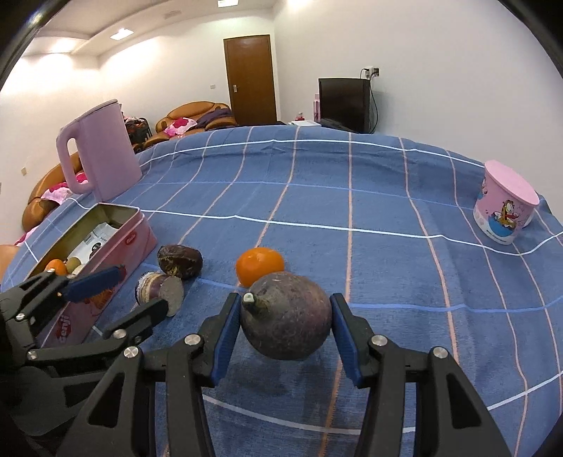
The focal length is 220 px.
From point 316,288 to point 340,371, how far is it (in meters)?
0.06

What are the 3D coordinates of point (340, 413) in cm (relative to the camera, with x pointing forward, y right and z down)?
(9.5, 3.3, 10.1)

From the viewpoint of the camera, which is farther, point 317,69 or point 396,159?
point 317,69

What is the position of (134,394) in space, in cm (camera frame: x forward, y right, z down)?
(4.1, -4.5, 4.6)

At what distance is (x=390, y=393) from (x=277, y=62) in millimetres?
4574

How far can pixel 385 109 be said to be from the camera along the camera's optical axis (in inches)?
46.32

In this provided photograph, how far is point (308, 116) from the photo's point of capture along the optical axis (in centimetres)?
255.9

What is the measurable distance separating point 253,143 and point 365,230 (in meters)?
0.24

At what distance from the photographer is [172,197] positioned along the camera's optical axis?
1.018 feet

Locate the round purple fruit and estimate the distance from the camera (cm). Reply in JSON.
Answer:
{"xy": [286, 316], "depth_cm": 9.1}

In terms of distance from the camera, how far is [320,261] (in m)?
0.19

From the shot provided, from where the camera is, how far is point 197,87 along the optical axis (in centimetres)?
301.8

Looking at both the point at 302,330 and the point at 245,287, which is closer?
the point at 302,330

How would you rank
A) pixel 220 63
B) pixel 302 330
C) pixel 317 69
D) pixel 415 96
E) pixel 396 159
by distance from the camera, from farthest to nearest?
pixel 220 63
pixel 317 69
pixel 415 96
pixel 396 159
pixel 302 330

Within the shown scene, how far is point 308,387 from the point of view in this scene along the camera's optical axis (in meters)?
0.11

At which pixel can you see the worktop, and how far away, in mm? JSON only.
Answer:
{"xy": [387, 246], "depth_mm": 195}

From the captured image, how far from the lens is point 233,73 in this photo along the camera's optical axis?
3.06 m

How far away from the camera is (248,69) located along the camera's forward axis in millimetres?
3076

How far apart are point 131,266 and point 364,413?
246 mm
